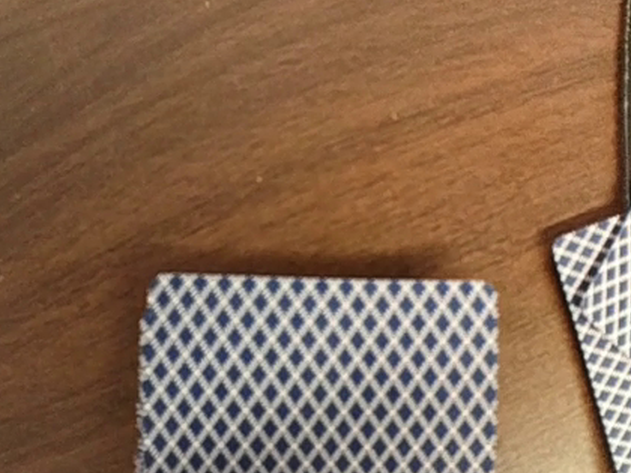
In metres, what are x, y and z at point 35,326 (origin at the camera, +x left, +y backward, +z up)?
(0.062, -0.098, -0.019)

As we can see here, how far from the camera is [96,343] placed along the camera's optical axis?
98 mm

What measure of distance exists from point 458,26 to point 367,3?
0.073 feet

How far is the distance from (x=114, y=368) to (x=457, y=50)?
104 mm

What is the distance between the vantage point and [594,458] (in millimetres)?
92

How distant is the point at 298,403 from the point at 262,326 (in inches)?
0.54

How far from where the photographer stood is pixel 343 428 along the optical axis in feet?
0.246

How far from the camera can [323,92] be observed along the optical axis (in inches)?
4.25

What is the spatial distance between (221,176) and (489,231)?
2.24 inches

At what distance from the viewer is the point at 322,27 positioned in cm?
11.2

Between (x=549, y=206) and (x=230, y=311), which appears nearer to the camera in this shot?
(x=230, y=311)

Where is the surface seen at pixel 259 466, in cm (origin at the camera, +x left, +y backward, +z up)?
(0.9, -7.3, -3.6)

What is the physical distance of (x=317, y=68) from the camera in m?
0.109

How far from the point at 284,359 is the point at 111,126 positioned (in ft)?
0.221

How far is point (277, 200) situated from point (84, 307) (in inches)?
1.84

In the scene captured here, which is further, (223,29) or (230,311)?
(223,29)

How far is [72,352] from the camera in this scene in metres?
0.097

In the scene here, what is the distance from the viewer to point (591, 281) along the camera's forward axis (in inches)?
3.72

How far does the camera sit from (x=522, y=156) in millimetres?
105

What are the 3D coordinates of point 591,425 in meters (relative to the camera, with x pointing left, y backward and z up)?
(-0.060, -0.093, -0.039)

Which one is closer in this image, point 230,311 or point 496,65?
point 230,311
